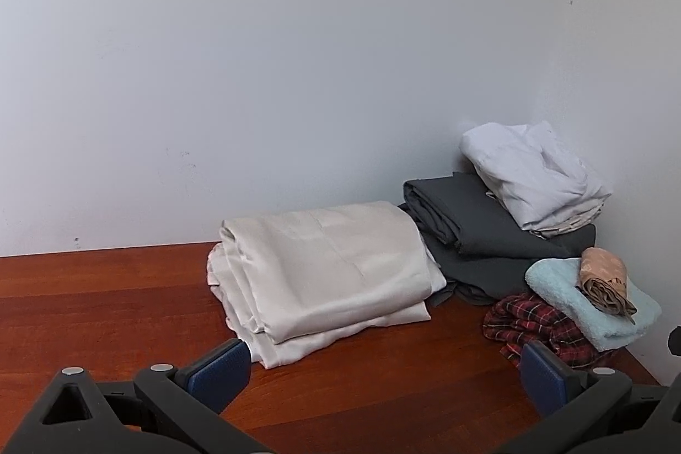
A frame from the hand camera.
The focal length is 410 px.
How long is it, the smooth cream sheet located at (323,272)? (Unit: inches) 11.1 in.
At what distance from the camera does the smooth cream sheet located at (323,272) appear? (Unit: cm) 50.7 cm.
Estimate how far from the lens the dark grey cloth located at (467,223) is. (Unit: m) 0.559 m.
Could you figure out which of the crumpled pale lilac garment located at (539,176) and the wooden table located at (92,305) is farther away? The crumpled pale lilac garment.
